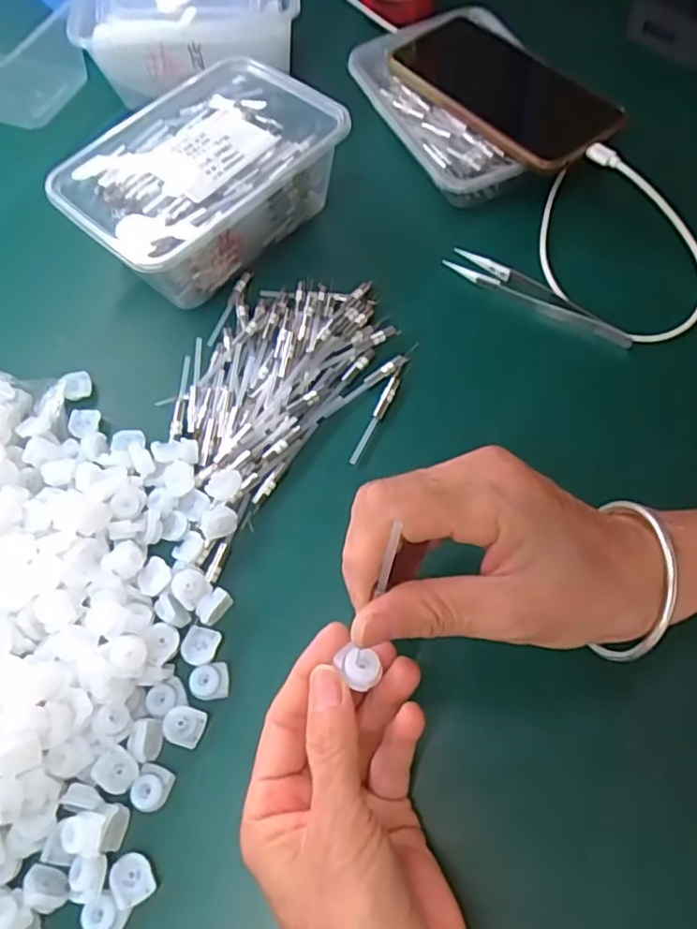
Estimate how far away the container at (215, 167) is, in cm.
42.0
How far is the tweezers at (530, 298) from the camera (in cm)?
39.4
